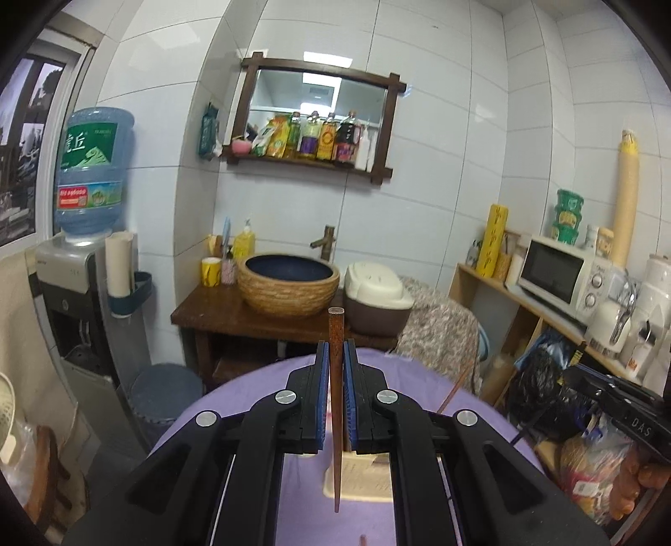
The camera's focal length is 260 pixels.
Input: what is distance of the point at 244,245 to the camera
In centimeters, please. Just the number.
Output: 106
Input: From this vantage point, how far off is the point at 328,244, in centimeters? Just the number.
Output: 111
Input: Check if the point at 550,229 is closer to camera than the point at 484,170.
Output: yes
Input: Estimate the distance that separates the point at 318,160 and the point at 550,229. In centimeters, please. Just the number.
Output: 109
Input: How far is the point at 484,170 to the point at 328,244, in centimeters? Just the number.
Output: 96
